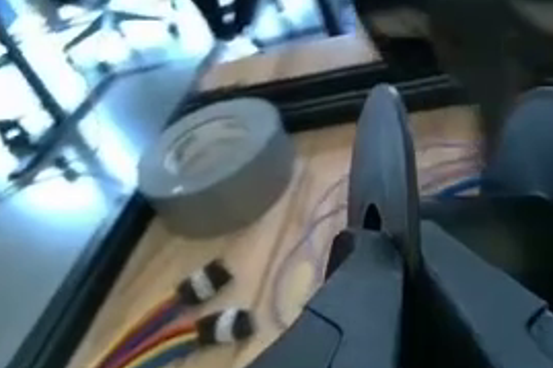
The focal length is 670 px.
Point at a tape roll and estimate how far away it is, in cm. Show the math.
Pixel: (220, 161)
Edge pixels: (152, 202), (287, 135)
Apparent span = sqrt((287 - 152)**2 + (202 - 135)**2) = 151 px
Actual span ~ 12.7 cm
Depth = focal length * actual span / apparent span = 670 * 12.7 / 151 = 56.4 cm
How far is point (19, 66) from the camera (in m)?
2.909
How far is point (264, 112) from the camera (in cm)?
60.2
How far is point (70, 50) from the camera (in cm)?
351.5
